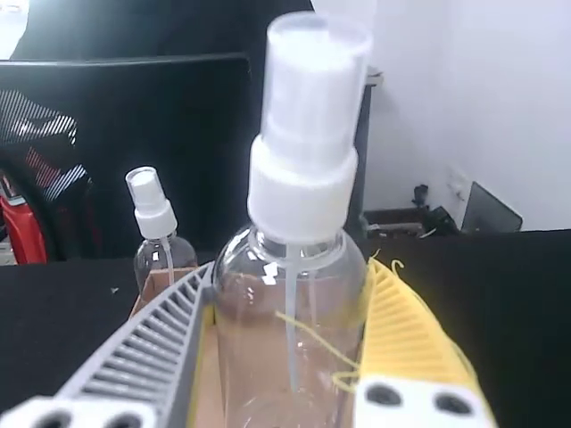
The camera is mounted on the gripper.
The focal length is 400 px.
**Where in the image can you see a bottle? (Use 'none' if it's out of view.)**
(290, 312)

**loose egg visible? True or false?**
false

**Which is at a greater distance from the camera, point (205, 195) or point (385, 168)?**
point (385, 168)

